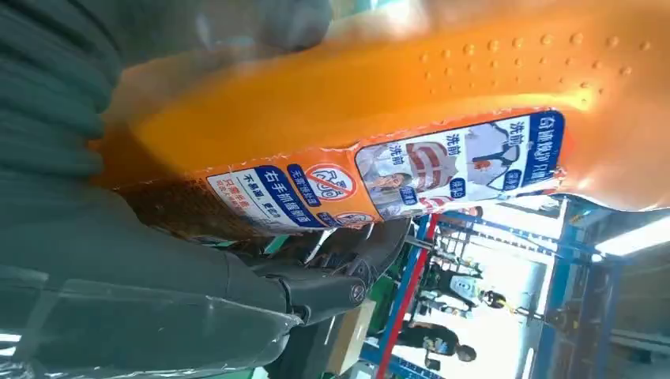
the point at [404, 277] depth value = 95 in
